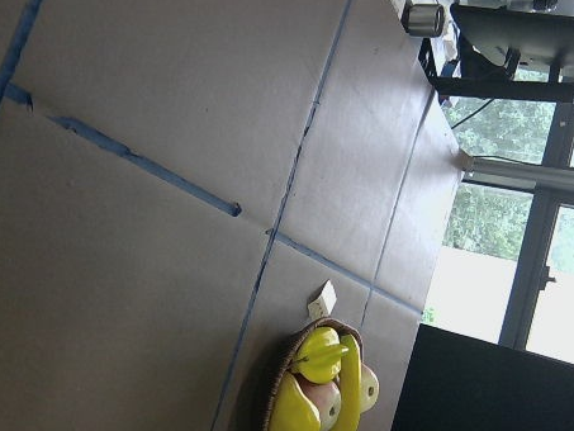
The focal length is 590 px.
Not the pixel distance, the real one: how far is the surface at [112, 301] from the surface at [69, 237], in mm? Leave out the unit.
78
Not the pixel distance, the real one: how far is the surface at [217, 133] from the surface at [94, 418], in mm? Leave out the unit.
285
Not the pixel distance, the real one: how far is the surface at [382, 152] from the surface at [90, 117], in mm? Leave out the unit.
616
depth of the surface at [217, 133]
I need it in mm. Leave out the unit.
581
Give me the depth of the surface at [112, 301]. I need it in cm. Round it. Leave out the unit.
50
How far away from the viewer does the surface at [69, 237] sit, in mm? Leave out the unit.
446
